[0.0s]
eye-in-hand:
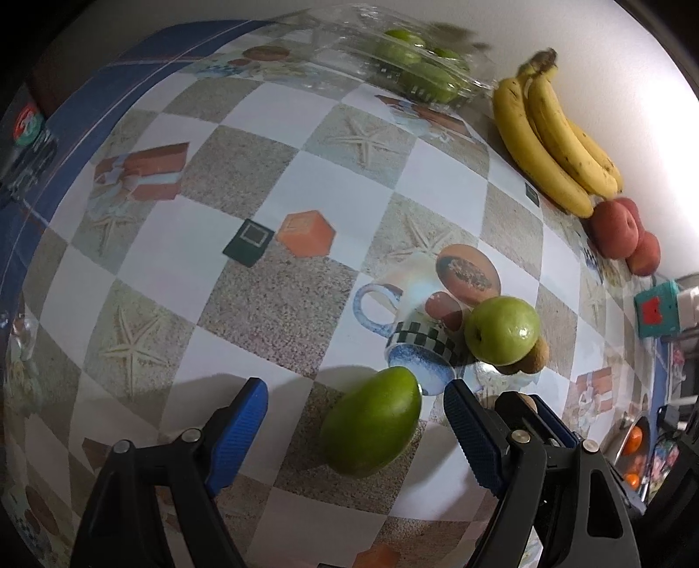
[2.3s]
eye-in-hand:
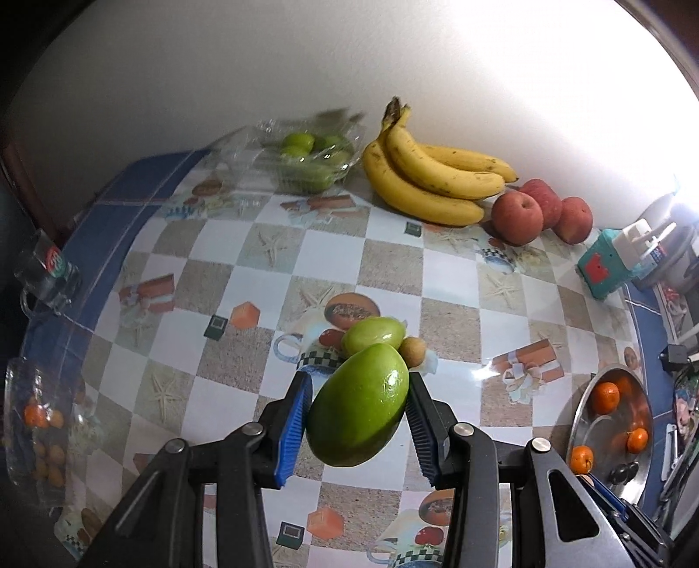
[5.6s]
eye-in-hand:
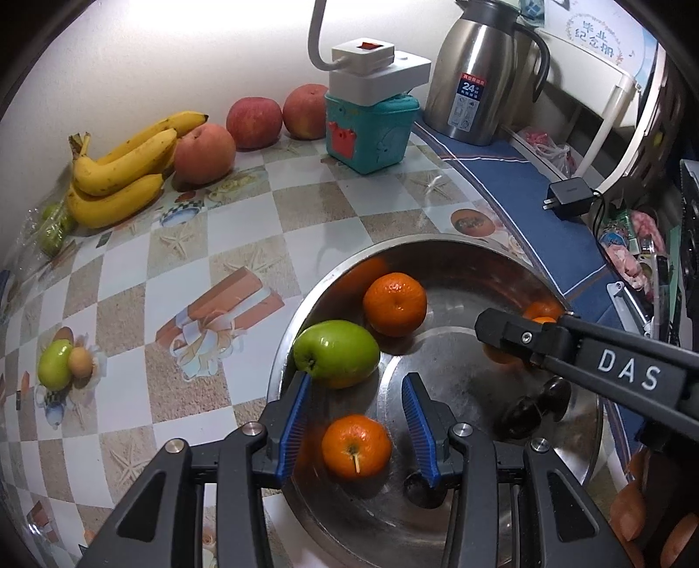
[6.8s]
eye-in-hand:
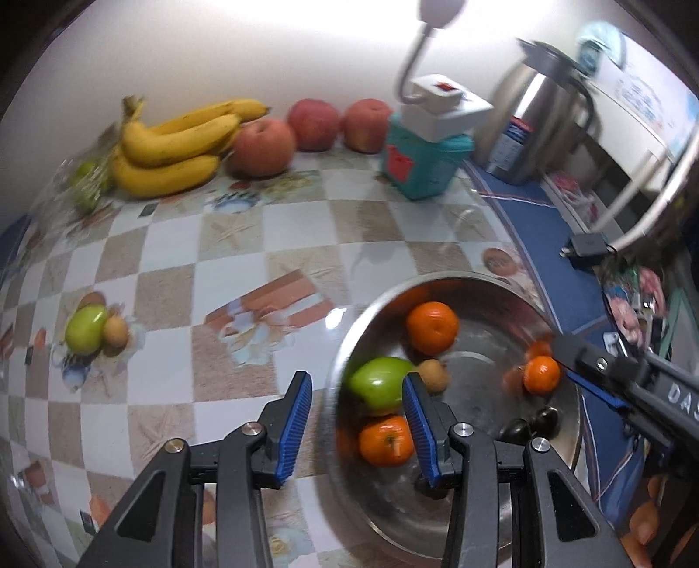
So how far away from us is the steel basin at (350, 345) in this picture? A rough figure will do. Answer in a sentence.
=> From the lens, the steel basin at (350, 345) is about 17cm away.
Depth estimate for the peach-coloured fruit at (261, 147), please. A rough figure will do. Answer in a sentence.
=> The image puts the peach-coloured fruit at (261, 147) at a depth of 24cm.
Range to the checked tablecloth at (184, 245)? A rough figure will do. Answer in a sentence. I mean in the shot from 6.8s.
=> The range from the camera to the checked tablecloth at (184, 245) is 22cm.
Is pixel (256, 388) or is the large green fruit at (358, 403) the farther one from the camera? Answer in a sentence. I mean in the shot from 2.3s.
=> Between the large green fruit at (358, 403) and pixel (256, 388), the one that lies farther from the camera is pixel (256, 388).
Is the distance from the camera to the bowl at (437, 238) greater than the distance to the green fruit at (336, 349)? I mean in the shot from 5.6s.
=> Yes
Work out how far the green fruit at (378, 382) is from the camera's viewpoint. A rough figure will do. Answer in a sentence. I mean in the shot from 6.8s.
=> From where the picture was taken, the green fruit at (378, 382) is about 16cm away.
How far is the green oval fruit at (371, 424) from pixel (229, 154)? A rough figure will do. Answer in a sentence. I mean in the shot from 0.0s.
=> distance from the green oval fruit at (371, 424) to pixel (229, 154) is roughly 18cm
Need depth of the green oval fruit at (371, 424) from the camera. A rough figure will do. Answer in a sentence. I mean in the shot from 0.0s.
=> The depth of the green oval fruit at (371, 424) is 10cm.
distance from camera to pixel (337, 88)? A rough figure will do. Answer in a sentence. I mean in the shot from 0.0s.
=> The distance from the camera to pixel (337, 88) comes out to 17cm.
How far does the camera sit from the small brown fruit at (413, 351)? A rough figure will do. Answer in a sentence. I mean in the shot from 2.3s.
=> The depth of the small brown fruit at (413, 351) is 22cm.
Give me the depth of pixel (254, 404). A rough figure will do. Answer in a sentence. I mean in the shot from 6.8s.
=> Looking through the camera, pixel (254, 404) is about 17cm away.
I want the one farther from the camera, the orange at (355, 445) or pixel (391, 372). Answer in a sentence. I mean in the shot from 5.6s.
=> Of the orange at (355, 445) and pixel (391, 372), the one sitting further away is pixel (391, 372).
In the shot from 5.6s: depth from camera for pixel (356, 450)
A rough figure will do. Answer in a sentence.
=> Pixel (356, 450) is at a depth of 12cm.
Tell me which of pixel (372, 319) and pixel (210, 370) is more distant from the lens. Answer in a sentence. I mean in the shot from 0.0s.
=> Between pixel (372, 319) and pixel (210, 370), the object deeper in the scene is pixel (372, 319).
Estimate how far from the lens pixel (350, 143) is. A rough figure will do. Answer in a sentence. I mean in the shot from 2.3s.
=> Pixel (350, 143) is at a depth of 34cm.
